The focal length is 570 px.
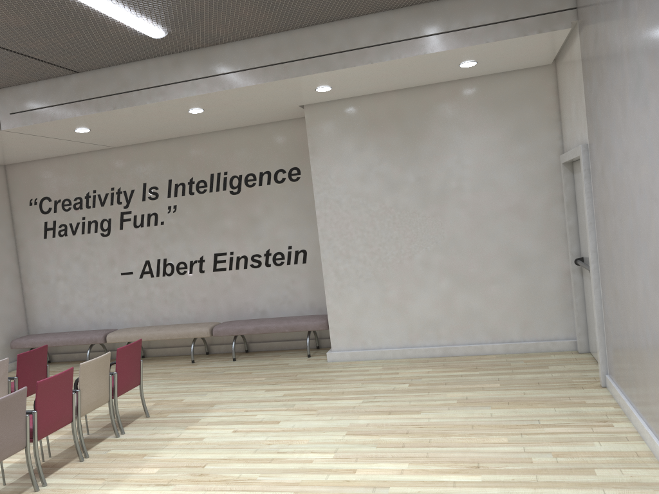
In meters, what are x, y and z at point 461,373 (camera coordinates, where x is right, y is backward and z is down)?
(1.54, -6.64, 1.46)

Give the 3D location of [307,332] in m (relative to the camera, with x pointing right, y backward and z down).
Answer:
(-0.34, -8.83, 1.31)

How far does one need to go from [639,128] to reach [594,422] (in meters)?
2.50

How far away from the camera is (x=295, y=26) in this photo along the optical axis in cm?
597

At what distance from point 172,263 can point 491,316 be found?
508 cm

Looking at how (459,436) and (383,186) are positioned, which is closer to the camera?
(459,436)

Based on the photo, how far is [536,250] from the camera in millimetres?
7106

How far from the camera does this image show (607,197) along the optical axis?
4897 mm

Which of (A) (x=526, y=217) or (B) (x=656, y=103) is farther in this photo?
(A) (x=526, y=217)

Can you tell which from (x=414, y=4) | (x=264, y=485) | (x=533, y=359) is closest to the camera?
(x=264, y=485)

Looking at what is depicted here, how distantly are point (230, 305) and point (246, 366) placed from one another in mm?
1317

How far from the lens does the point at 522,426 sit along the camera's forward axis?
4927mm

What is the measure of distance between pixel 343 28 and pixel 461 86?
1.96 metres

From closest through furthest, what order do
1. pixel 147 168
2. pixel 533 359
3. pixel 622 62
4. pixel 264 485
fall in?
1. pixel 622 62
2. pixel 264 485
3. pixel 533 359
4. pixel 147 168

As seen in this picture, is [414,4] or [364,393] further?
[364,393]

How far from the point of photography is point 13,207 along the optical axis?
9.98 m

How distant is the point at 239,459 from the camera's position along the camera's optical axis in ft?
16.1

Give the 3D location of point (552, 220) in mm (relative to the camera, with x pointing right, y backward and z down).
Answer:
(2748, -7034, -328)

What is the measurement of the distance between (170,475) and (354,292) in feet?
11.9

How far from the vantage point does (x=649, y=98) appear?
11.6 ft

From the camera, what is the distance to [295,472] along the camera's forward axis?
4521mm

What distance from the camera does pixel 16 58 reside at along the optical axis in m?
6.01

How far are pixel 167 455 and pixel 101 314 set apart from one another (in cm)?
519
